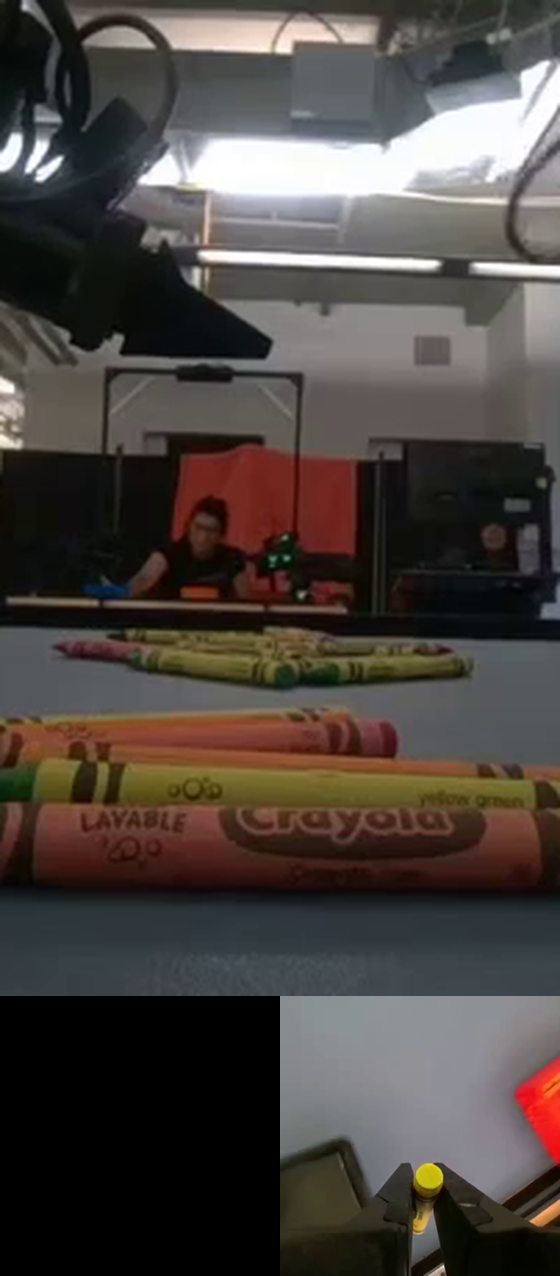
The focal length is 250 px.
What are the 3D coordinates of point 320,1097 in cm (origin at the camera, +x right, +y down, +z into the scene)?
(-8.3, -3.2, 20.6)

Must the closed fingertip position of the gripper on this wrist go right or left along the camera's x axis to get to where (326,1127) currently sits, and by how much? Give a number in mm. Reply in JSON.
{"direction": "left", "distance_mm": 82}

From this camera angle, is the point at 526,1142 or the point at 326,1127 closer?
the point at 326,1127

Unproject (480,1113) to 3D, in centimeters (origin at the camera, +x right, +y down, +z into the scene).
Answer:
(5.8, -2.2, 24.7)

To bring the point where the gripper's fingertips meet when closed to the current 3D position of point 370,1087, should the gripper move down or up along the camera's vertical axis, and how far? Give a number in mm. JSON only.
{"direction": "up", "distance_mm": 60}

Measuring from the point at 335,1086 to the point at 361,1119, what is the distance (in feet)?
0.116

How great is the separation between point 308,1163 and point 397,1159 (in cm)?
7.8

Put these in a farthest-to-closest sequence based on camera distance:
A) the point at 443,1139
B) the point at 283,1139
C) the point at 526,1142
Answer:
the point at 526,1142 > the point at 443,1139 > the point at 283,1139

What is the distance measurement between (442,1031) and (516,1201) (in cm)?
18.0

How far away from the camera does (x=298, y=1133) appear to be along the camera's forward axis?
0.205 m

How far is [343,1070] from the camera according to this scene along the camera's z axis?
209 millimetres

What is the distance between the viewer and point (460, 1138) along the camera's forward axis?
245 mm

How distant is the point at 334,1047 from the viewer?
204 millimetres

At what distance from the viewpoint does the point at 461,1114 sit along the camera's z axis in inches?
9.54

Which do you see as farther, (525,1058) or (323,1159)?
(525,1058)

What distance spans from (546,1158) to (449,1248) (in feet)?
0.738

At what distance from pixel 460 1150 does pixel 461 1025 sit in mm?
114

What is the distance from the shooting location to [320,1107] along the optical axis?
207 mm

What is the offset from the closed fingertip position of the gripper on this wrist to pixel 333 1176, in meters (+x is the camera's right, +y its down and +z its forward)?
(-0.078, 0.017, 0.107)

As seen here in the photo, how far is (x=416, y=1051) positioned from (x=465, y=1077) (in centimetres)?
5.2

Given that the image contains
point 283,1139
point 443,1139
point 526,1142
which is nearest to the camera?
point 283,1139

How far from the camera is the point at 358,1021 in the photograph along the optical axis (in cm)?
20.7

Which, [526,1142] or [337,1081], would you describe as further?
[526,1142]

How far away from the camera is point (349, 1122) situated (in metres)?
0.215

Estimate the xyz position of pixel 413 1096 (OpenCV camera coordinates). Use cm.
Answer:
(-0.6, -3.5, 22.8)

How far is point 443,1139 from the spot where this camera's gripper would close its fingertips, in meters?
0.133

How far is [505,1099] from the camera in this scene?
9.95 inches
